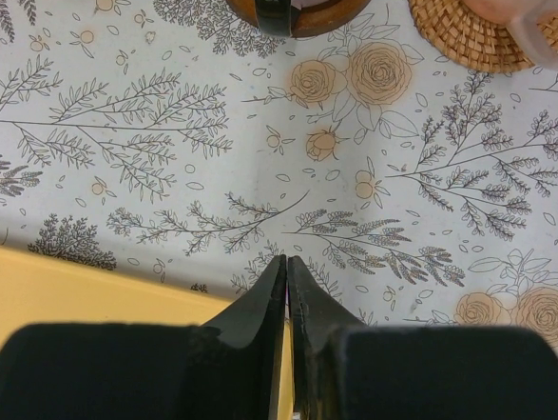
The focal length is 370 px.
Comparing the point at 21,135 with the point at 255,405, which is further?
the point at 21,135

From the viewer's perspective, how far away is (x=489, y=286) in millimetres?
224

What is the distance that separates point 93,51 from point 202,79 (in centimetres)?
7.3

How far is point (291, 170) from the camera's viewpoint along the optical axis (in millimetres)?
232

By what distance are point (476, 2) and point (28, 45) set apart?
0.274 meters

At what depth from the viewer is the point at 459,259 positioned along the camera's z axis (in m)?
0.225

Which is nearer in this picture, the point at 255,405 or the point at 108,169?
the point at 255,405

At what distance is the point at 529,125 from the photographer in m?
0.221

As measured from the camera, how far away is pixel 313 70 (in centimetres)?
23.0

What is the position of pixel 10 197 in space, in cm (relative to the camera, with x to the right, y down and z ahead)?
(-17.5, -0.8, 24.6)

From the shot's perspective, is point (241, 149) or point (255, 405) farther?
point (241, 149)

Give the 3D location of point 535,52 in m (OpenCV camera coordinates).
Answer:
(0.123, -0.075, 0.174)

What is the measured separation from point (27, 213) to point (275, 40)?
195mm

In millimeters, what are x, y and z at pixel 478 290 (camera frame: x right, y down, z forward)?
(124, 49, 225)

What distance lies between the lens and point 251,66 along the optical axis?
0.765 feet

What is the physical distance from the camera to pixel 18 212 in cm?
24.5

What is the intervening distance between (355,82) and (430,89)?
46 mm

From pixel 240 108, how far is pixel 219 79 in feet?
0.073

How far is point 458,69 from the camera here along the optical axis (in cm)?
22.4

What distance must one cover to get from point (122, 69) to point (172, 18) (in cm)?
4.5

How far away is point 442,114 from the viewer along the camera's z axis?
22.5 cm
